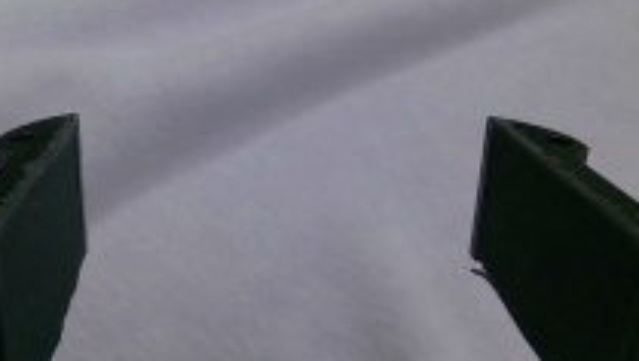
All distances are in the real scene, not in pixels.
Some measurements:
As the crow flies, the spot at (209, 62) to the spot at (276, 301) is 9 cm.
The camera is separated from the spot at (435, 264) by 19 cm.
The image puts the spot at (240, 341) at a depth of 16 cm.
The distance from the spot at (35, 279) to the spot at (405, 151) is 15 cm.
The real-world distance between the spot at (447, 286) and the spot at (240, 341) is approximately 6 cm.
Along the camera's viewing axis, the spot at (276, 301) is 17 cm out.
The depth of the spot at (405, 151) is 21 cm.
